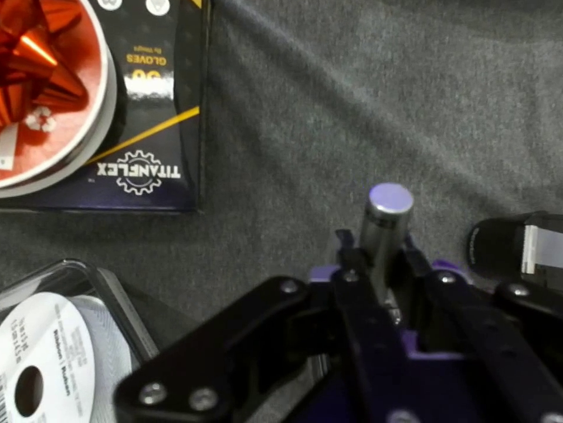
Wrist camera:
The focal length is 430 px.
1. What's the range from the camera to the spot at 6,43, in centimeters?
That's 14.4 cm.
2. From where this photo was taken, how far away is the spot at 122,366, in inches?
Around 6.9 in.
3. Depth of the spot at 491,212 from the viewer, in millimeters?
The depth is 293 mm.
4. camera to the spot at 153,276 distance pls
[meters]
Maybe 0.254 m.
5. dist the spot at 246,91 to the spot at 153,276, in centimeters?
Best guess: 12.5 cm.
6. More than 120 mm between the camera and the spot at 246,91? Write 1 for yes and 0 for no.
1
